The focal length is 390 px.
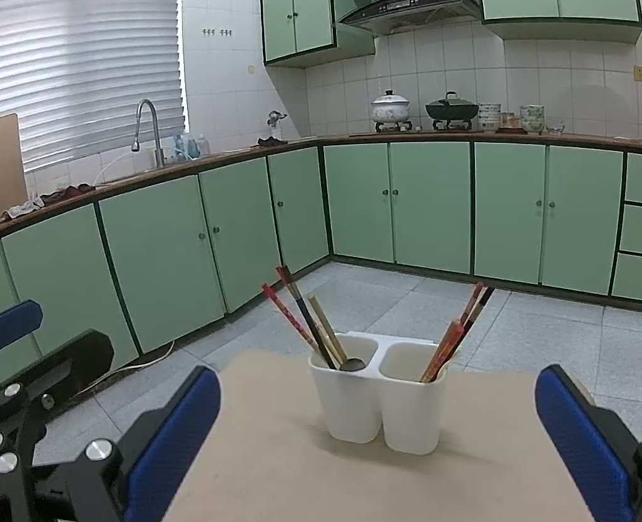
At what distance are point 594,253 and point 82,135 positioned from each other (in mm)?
2560

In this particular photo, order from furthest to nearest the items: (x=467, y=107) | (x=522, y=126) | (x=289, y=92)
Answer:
(x=289, y=92) > (x=467, y=107) > (x=522, y=126)

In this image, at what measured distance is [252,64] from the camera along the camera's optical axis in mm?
2361

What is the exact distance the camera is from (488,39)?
1.830 m

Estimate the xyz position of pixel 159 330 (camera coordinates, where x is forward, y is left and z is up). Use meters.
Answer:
(1.590, 0.726, -0.302)

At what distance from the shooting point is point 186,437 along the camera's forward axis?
0.319ft

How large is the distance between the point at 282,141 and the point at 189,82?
0.707 m

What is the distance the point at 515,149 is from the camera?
1.518m

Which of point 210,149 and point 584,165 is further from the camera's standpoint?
point 210,149

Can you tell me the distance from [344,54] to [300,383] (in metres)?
2.396

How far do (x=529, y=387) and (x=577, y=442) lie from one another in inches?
18.50

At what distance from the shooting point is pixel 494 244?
174.6 cm

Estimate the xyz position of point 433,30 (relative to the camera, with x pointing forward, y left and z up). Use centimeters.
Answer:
(202.2, -65.6, 145.4)

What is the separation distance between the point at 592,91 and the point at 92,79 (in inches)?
105.35

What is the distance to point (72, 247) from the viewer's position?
1.257 metres

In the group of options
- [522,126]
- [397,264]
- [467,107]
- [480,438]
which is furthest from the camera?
[397,264]

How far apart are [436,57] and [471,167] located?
918 mm

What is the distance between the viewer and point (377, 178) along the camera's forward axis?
206.1 cm

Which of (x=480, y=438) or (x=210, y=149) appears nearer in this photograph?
(x=480, y=438)

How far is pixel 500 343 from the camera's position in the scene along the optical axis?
4.516ft

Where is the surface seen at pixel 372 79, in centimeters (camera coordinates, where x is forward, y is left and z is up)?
(242.2, -32.2, 124.5)

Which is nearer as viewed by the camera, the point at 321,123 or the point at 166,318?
the point at 166,318

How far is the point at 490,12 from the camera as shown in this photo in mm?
1415
